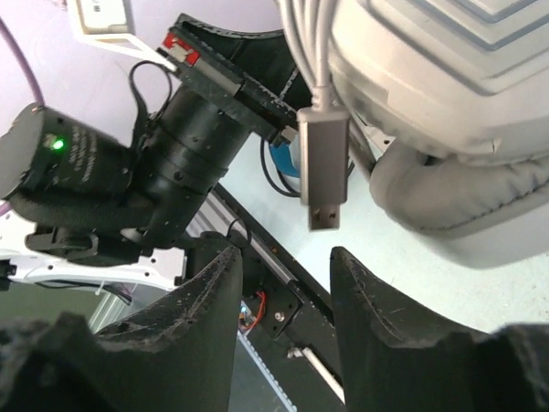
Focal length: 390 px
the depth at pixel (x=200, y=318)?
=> 0.083 meters
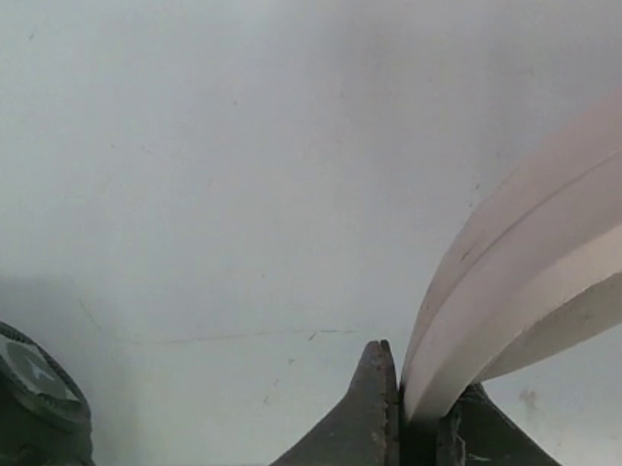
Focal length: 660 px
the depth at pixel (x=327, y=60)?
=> 0.504 meters
